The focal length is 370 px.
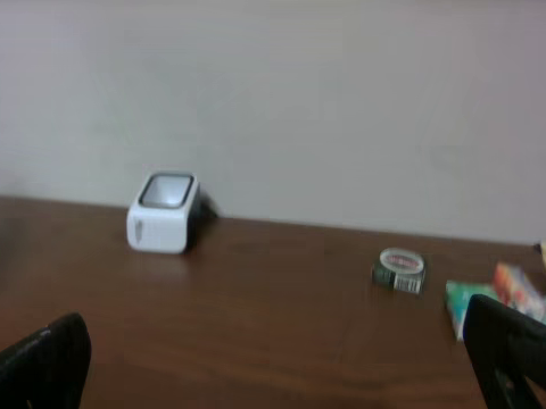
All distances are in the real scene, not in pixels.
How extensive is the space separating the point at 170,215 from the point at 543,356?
0.479 m

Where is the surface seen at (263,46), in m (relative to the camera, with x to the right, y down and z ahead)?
(-0.014, -0.232, 0.538)

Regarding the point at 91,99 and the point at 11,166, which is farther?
the point at 11,166

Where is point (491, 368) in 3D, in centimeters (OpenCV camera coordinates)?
(4.9, 3.7, 8.3)

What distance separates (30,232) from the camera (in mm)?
573

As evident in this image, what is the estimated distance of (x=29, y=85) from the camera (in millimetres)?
611

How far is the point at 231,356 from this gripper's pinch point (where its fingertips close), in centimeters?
28.9

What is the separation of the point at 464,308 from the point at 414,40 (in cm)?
35.8

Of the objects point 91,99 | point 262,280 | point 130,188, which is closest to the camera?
point 262,280

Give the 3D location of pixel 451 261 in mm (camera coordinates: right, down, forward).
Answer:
(260, 84, 542)

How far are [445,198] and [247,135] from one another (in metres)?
0.332

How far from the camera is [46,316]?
0.398 m

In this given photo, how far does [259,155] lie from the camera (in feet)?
1.976

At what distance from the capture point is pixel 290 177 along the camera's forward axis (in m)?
0.611

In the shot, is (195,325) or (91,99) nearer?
(195,325)

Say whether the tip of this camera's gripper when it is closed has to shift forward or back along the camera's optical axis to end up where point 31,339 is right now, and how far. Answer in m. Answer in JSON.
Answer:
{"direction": "back", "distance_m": 0.021}

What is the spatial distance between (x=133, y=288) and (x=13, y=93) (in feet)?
1.431

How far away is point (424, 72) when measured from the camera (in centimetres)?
52.5

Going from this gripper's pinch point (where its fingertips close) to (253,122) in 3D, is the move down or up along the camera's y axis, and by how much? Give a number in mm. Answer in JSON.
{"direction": "up", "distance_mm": 165}

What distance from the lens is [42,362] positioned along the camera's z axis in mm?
71

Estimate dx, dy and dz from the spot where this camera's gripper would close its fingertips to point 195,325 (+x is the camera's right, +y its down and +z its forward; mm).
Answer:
(-82, 96, 299)

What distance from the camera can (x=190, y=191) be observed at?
1.784ft

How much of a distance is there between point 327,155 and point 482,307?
1.685ft

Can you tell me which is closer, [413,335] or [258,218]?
[413,335]

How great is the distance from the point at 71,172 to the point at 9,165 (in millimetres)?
127

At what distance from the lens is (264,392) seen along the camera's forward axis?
321 millimetres

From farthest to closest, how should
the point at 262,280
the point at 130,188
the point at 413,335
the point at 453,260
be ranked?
the point at 130,188
the point at 453,260
the point at 262,280
the point at 413,335
